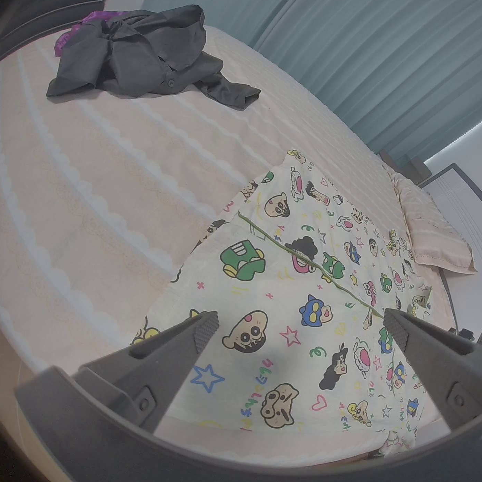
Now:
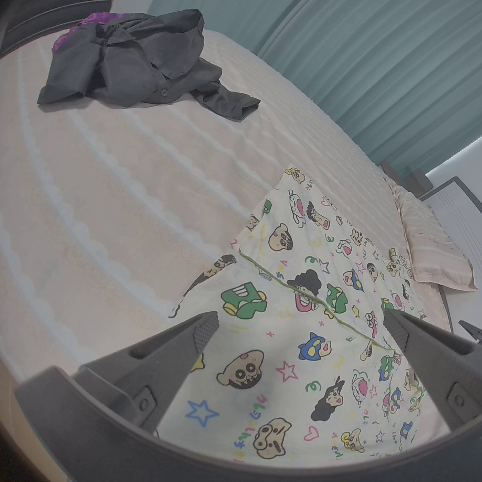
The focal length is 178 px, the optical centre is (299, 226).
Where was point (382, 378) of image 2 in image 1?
[383, 351]
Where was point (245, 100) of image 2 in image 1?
[246, 90]
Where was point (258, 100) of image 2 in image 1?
[258, 90]
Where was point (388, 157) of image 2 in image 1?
[387, 145]
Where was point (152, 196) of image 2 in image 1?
[167, 173]
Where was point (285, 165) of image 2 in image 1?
[287, 149]
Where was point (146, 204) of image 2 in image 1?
[162, 179]
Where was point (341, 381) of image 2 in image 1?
[345, 349]
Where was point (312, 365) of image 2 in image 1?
[314, 331]
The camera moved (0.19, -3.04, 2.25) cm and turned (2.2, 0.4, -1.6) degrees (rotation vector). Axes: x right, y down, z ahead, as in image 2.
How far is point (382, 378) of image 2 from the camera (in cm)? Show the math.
In image 1: (383, 351)
Lens distortion: too large to triangulate
Depth ≈ 23.6 cm
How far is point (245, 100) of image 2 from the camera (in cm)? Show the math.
In image 1: (246, 90)
Lens distortion: too large to triangulate
Depth ≈ 35.1 cm
